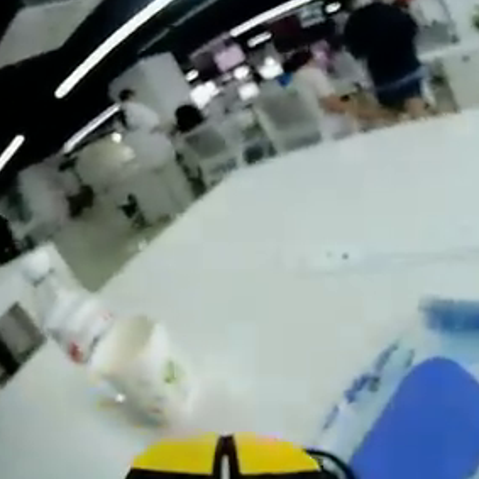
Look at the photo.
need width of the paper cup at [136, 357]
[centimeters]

about 5.9cm

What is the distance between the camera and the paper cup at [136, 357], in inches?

about 10.2in

